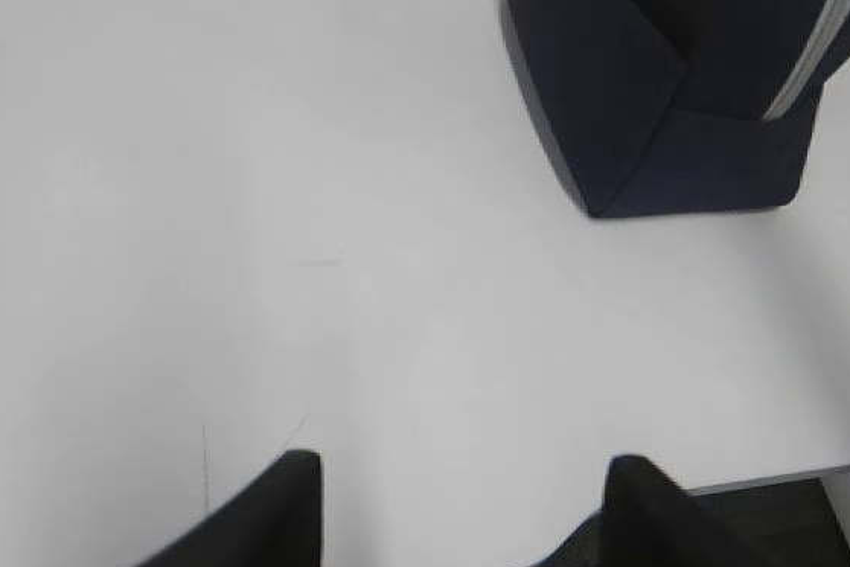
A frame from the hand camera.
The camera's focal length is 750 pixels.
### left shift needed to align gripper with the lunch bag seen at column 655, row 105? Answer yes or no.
no

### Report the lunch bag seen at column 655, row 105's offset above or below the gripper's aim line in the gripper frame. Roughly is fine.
up 46 mm

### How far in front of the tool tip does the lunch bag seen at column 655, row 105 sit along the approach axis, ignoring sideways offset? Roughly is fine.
301 mm

